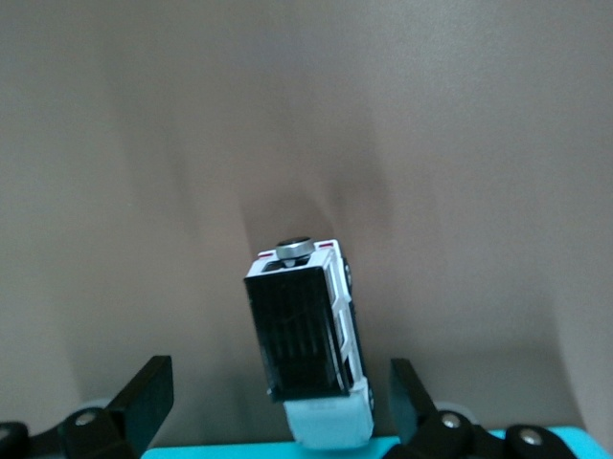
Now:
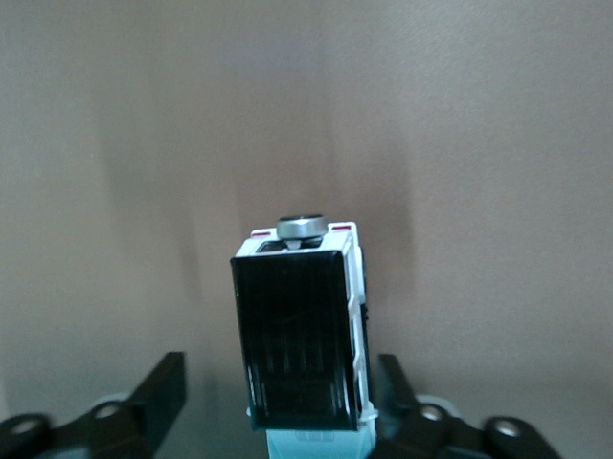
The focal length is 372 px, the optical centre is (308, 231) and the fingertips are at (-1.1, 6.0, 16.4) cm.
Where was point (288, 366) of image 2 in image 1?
[292, 353]
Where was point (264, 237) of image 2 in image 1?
[268, 258]
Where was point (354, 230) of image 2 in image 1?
[336, 246]
